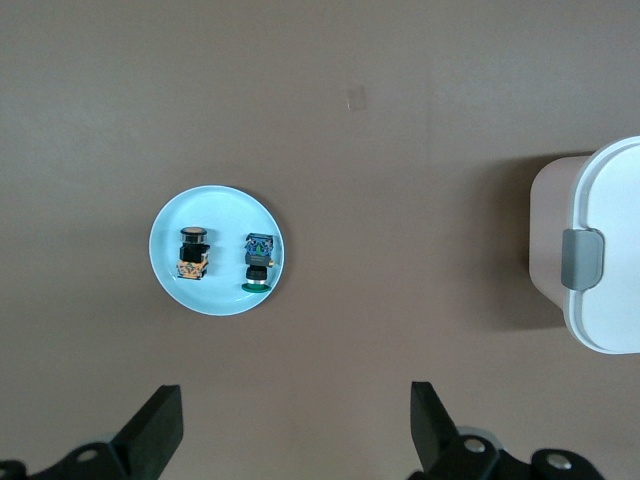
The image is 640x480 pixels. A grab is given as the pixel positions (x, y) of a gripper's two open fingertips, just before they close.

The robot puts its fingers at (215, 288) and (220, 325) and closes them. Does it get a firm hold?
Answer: Yes

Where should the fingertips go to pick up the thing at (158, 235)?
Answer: [[238, 294], [240, 314]]

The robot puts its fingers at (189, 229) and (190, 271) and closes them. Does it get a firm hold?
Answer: No

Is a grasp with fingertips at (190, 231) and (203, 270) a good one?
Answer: No

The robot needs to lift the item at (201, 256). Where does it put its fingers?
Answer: [[176, 247], [217, 254]]

